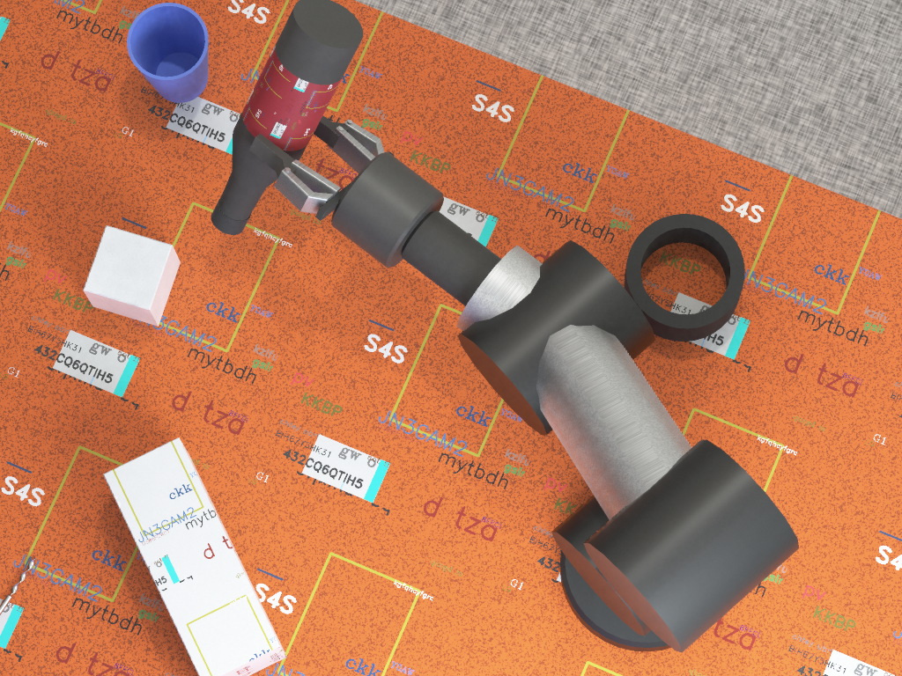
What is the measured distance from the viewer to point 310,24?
2244mm

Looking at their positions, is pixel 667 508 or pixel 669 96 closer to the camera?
pixel 667 508

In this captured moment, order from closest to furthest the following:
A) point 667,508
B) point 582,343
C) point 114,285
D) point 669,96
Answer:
point 667,508 < point 582,343 < point 114,285 < point 669,96

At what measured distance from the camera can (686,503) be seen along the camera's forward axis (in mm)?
2065

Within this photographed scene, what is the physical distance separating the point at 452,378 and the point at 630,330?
8.99 inches

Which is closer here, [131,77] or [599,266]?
[599,266]

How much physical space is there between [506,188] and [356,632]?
1.340 ft

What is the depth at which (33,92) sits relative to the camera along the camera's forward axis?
2.497 meters

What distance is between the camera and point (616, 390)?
2.177 m

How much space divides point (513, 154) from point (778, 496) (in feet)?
1.239

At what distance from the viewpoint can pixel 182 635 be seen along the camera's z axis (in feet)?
7.575

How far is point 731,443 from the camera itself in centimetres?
240.9

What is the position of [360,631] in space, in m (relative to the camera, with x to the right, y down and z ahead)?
(-0.076, 0.247, 2.380)

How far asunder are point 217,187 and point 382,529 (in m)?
0.336

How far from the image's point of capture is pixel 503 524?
7.867 feet

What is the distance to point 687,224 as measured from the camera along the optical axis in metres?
2.405

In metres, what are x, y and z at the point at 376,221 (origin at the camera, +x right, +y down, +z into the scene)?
(-0.060, -0.094, 2.277)
